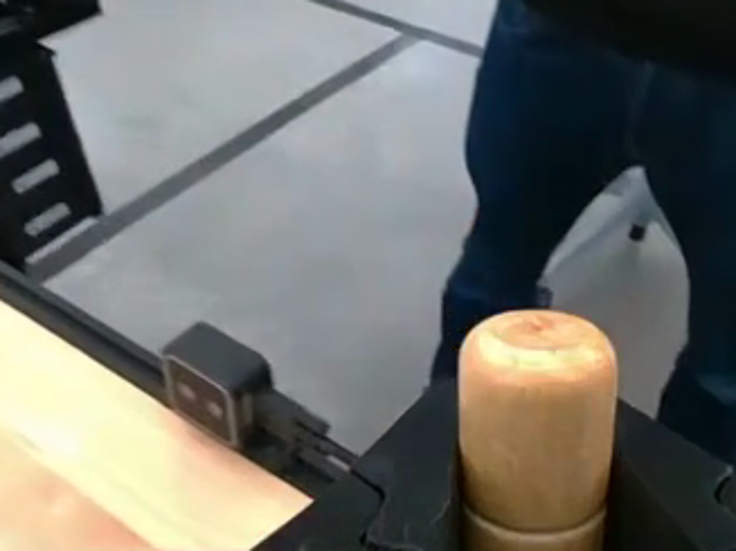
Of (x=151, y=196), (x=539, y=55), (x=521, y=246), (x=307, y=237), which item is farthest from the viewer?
(x=151, y=196)

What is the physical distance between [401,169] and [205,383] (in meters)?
1.672

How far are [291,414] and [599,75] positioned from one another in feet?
1.705

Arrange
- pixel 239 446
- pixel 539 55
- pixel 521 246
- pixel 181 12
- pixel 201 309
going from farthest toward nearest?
pixel 181 12, pixel 201 309, pixel 521 246, pixel 539 55, pixel 239 446

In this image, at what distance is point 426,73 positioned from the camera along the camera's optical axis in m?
2.351

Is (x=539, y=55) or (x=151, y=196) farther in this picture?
(x=151, y=196)

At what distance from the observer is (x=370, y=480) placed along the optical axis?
7.4 cm

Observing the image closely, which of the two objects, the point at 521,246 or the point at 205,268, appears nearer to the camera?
the point at 521,246

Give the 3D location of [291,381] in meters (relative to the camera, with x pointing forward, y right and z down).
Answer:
(1.458, -0.146, 0.209)

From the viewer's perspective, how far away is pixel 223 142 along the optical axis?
6.847 ft

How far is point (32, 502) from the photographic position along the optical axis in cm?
35.5

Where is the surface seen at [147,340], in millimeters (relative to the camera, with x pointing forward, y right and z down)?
(1559, -448, 136)

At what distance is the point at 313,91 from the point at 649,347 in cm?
132.2

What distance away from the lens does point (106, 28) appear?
8.540 ft

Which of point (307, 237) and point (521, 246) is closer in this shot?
point (521, 246)

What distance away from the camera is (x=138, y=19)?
2.661m

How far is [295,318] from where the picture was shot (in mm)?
1588

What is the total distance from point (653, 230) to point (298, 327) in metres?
0.895

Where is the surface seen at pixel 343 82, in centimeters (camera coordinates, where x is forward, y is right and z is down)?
(232.0, -7.1, -60.4)

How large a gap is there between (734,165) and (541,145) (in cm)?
20.7

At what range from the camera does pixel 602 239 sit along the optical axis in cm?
168.7

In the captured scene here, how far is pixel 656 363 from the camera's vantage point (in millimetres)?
1430

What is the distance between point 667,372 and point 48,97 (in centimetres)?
119.7
